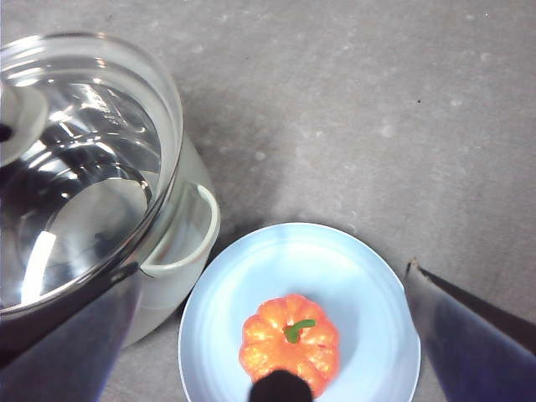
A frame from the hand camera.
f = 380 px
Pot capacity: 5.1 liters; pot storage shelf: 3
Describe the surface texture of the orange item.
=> It has rounded, shiny ribs running outward from its center.
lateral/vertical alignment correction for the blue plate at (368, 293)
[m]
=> Right by 0.086 metres / down by 0.131 metres.
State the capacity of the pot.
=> The pot's capacity is 5.1 liters.
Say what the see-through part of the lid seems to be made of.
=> Clear glass
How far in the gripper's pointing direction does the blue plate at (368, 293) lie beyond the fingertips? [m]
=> 0.174 metres.
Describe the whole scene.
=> A pot with a clear lid stands on a gray surface at the left. Beside it is a light blue plate holding a small orange pumpkin with a green stem. Dark, blurry parts of a gripper show along the bottom edge.
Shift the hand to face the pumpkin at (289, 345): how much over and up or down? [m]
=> Right by 0.011 metres / down by 0.131 metres.
